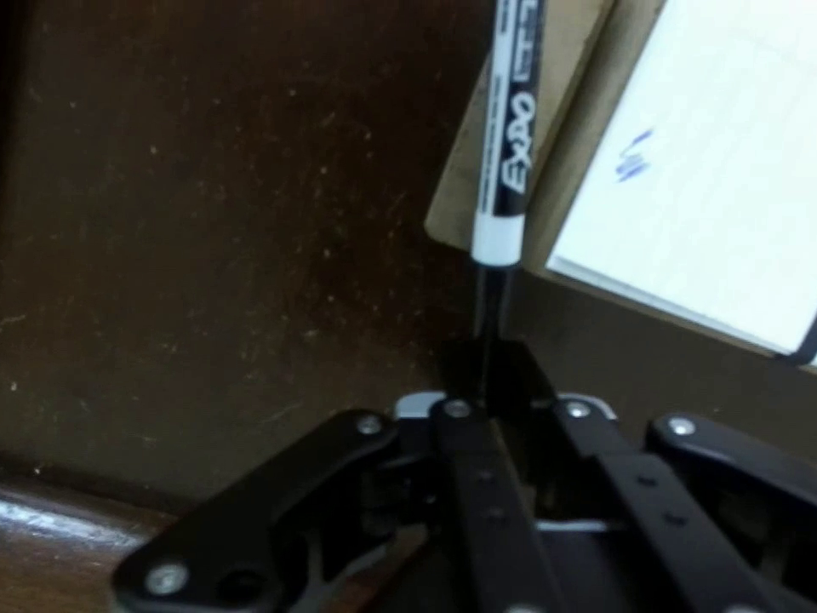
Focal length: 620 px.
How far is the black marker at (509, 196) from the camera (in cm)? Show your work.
True size ≈ 1.1 cm
Endpoints: (478, 193), (527, 198)
Apparent size = √((527 - 478)² + (198 - 193)²) = 49 px
Depth = focal length × true size / apparent size = 620 × 1.1 / 49 = 13.9 cm
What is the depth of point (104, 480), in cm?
19.2
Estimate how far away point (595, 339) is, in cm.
18.1
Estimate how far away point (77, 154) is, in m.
0.163
